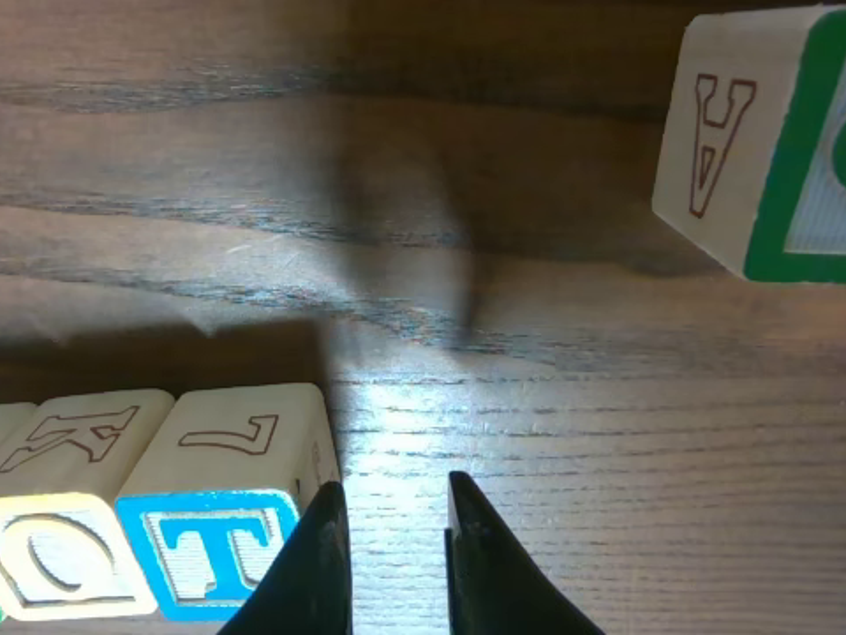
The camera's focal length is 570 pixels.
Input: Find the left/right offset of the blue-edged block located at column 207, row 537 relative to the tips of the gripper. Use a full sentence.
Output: The left-right offset of the blue-edged block located at column 207, row 537 with respect to the end effector is 2.8 centimetres to the left.
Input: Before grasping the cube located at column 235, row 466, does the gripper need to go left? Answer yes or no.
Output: Yes.
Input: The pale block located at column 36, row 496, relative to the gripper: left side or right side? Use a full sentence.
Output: Measured against the claw, the pale block located at column 36, row 496 lies left.
